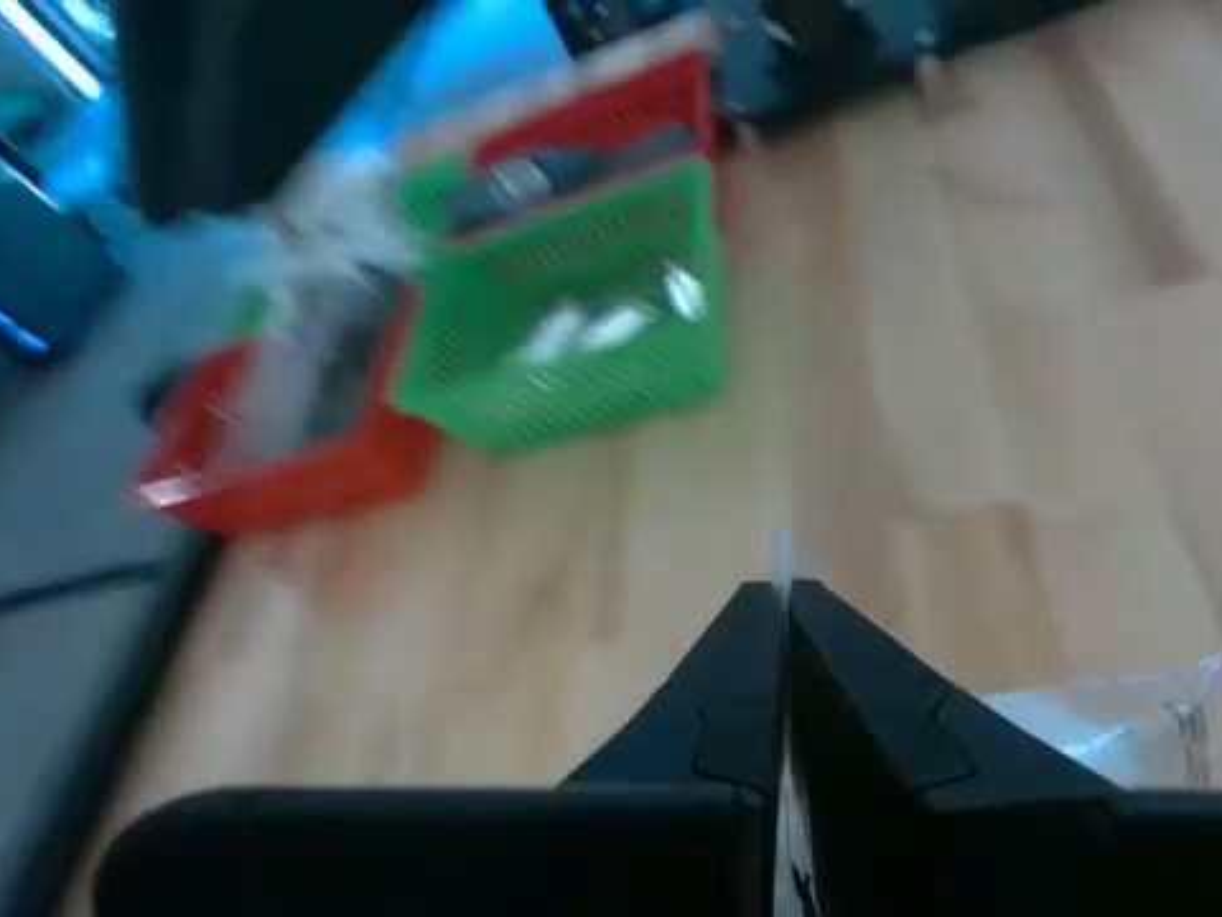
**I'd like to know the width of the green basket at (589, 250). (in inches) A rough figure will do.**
I'd estimate 6in.

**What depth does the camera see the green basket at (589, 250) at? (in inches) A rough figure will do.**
Roughly 17in.

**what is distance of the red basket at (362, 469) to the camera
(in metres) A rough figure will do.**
Close to 0.39m.

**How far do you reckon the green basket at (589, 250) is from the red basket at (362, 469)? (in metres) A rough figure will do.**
Just about 0.15m.

